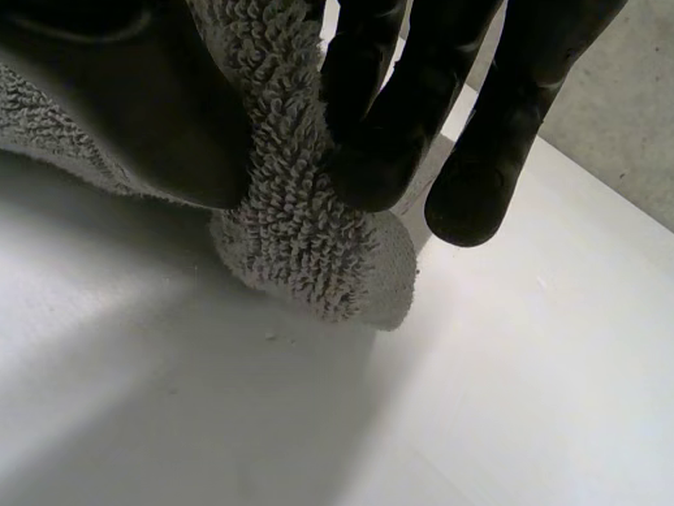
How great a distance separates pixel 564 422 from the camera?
236mm

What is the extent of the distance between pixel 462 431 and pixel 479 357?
1.88 inches

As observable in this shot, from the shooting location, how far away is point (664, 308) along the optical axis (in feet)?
1.301

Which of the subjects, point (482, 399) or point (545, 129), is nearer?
point (482, 399)

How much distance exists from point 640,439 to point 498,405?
8.3 cm

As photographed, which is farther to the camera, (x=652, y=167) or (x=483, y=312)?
(x=652, y=167)

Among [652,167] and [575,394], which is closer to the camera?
[575,394]

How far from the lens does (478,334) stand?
0.842 ft

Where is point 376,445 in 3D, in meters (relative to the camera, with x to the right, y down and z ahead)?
(0.014, 0.068, 0.182)

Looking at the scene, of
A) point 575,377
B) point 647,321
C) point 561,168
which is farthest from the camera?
point 561,168

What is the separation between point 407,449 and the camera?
0.614 ft

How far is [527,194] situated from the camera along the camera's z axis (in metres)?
0.449

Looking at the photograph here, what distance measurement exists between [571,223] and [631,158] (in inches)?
8.87

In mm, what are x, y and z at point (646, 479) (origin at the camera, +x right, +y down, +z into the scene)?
(135, 99, 233)

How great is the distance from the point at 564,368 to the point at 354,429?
5.50 inches

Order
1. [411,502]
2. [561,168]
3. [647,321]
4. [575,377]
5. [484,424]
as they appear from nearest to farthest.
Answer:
[411,502] → [484,424] → [575,377] → [647,321] → [561,168]

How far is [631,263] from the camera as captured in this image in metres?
0.444

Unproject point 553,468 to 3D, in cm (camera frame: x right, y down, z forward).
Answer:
(8.6, 8.6, 21.1)

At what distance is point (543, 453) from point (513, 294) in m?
0.106

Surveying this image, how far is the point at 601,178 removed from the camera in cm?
62.3

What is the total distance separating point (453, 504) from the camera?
179mm

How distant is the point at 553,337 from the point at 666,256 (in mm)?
304

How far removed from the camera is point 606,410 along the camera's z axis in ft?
0.847
